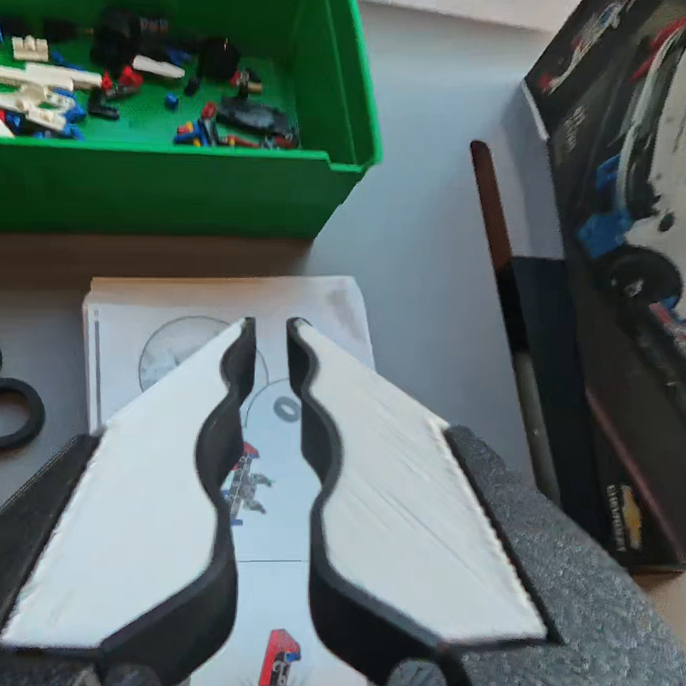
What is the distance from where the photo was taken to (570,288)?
0.490 m

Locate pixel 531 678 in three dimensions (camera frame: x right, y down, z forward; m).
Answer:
(0.020, 0.037, 0.061)

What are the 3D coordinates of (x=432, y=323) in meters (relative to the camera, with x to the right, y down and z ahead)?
(0.065, -0.012, 0.436)

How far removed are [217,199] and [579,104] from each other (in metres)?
0.341

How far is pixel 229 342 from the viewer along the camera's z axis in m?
0.122

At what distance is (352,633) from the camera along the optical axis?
0.228 ft

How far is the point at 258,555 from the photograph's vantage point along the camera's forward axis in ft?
0.967

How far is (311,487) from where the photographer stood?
328mm

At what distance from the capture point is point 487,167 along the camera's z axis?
0.519m

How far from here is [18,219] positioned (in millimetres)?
338

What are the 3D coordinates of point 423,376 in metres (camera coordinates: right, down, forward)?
(0.057, 0.028, 0.416)

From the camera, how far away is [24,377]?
0.321m

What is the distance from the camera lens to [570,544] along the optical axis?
3.09 inches
